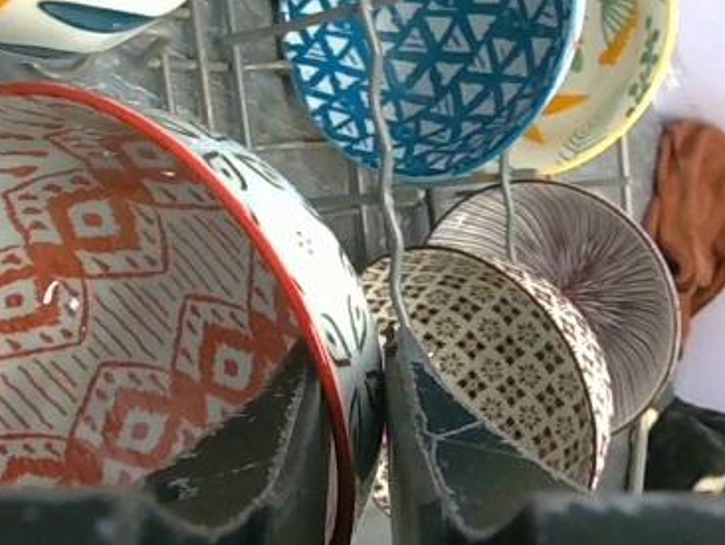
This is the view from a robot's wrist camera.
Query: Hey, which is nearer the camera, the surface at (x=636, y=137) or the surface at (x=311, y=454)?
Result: The surface at (x=311, y=454).
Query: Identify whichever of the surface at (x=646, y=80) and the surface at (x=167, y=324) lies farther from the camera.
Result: The surface at (x=646, y=80).
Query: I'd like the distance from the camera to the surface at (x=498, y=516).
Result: 3 inches.
